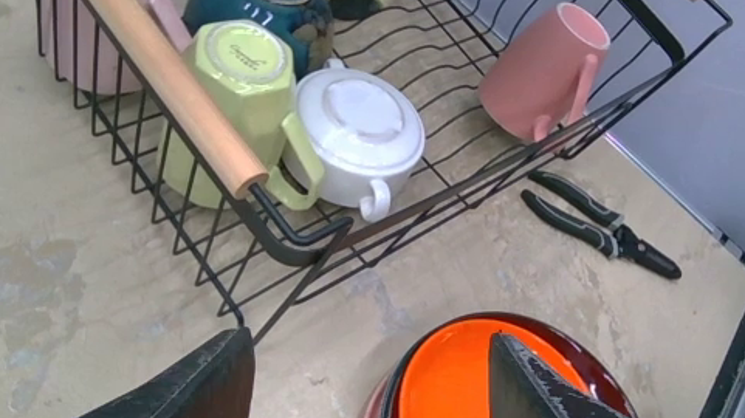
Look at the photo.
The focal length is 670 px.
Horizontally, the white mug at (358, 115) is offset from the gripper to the left.
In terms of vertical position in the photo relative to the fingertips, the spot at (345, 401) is further down.
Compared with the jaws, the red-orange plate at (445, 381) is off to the right.
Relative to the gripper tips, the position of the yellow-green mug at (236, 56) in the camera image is higher.
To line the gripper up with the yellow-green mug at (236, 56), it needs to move 9 centimetres to the left.
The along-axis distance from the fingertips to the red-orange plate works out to 15 centimetres.
